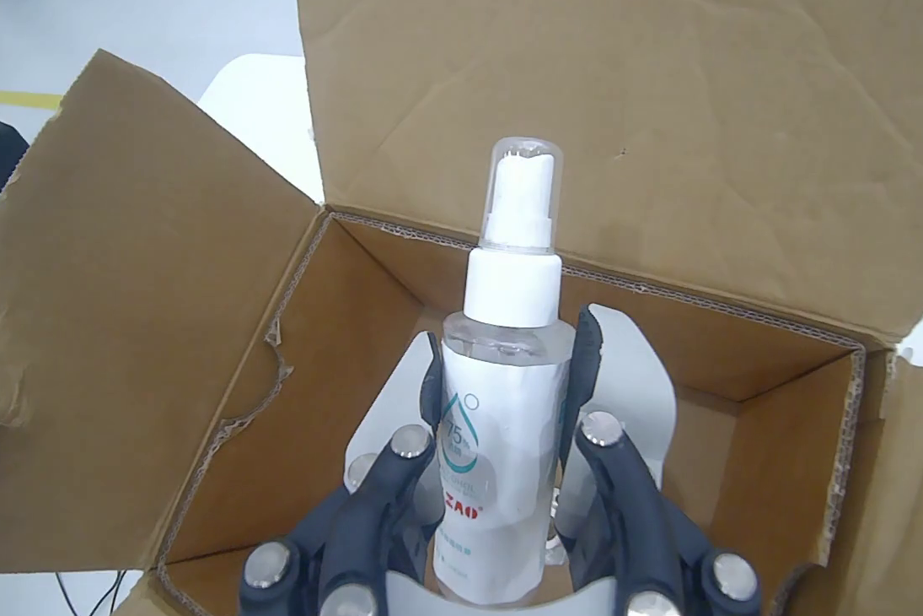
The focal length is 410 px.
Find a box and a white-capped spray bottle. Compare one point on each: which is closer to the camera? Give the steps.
Box: pixel (789, 145), depth: about 14.3 cm
White-capped spray bottle: pixel (508, 347), depth: about 10.8 cm
Comparison: 10.8 < 14.3
Closer to the camera: white-capped spray bottle
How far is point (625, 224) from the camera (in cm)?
18.1
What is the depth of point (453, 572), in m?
0.129
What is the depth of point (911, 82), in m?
0.120
